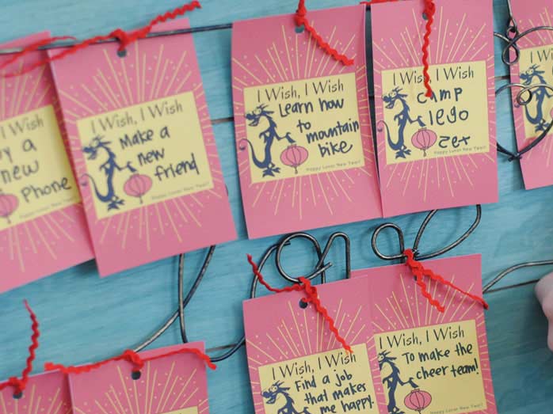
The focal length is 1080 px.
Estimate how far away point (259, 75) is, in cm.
60.7
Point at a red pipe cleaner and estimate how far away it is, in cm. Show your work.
Location: (130, 358)
Edges: (44, 368), (207, 355)
Apparent size = sqrt((207 - 44)^2 + (368 - 355)^2) = 164 px
True size: about 9.1 cm
Depth = focal length * true size / apparent size = 1080 * 9.1 / 164 = 59.9 cm
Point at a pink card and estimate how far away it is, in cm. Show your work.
Location: (143, 150)
Edges: (114, 43), (164, 257)
Apparent size = sqrt((164 - 114)^2 + (257 - 43)^2) = 220 px
True size: about 12.0 cm
Depth = focal length * true size / apparent size = 1080 * 12.0 / 220 = 58.9 cm
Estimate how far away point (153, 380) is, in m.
0.61
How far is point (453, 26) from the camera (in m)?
0.64
